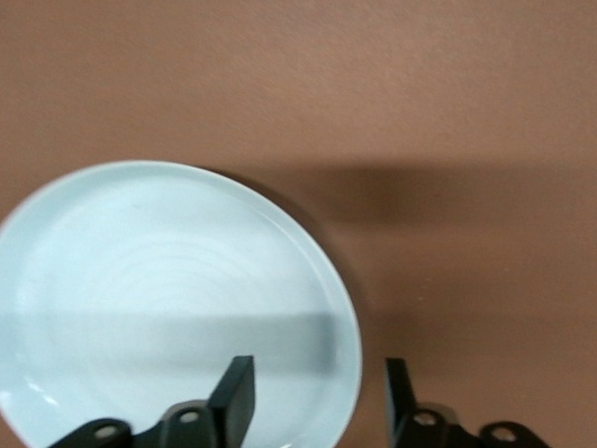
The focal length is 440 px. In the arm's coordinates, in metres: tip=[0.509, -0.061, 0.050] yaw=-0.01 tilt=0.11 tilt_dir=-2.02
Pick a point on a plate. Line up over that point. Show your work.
Plate: pixel (138, 274)
Where the gripper would land: (331, 326)
Error right in the image ≈ -0.095 m
Error up in the image ≈ 0.025 m
Image right, in the arm's axes = (cos(yaw), sin(yaw)) = (cos(-0.01), sin(-0.01)) = (1.000, -0.010)
Image up, in the arm's axes = (-sin(yaw), cos(yaw)) = (0.010, 1.000)
Move = error right × image right + error up × image up = -0.095 × (1.000, -0.010) + 0.025 × (0.010, 1.000) = (-0.095, 0.026) m
New position = tip + move = (0.509, -0.061) + (-0.095, 0.026) = (0.414, -0.035) m
Length of the move = √((-0.095)² + 0.026²) = 0.098 m
Already lined up (within 0.02 m)? 0.098 ≥ 0.02, so no
